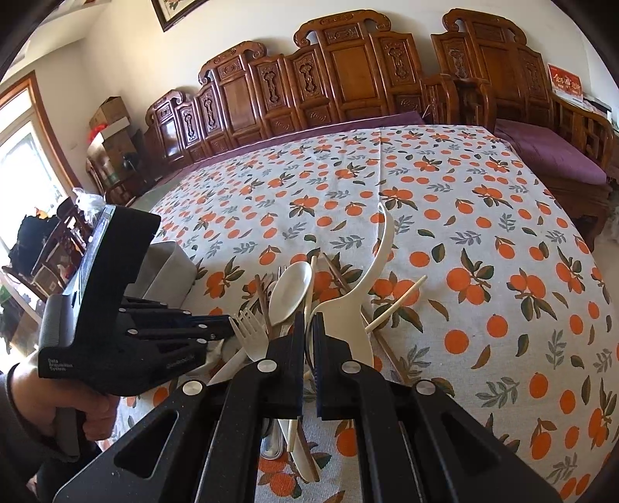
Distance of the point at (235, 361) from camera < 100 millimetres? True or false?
False.
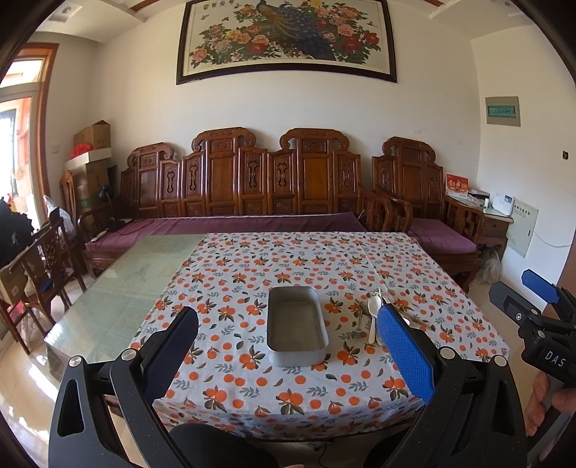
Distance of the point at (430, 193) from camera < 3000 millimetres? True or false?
True.
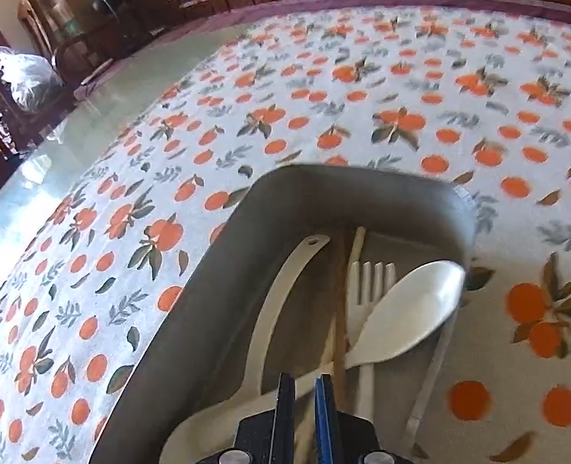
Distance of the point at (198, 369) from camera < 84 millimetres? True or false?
False.
